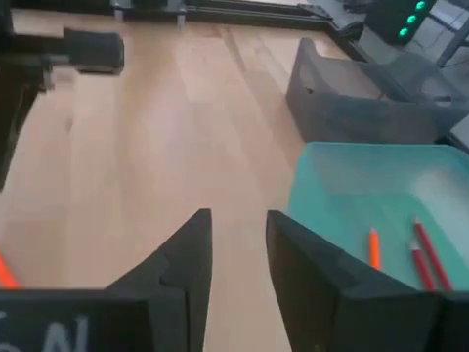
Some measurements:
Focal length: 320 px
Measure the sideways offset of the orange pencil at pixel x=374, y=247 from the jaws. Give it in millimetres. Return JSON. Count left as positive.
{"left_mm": -145}
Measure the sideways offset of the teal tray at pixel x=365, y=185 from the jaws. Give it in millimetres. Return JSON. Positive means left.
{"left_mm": -158}
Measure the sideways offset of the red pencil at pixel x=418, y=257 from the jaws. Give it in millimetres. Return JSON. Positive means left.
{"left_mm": -190}
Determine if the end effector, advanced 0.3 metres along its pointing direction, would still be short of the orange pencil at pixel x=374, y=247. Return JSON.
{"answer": false}
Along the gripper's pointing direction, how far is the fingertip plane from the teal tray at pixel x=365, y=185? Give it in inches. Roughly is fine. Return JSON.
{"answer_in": 9}
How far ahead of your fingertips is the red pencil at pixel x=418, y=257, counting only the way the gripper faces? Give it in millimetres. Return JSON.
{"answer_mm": 162}
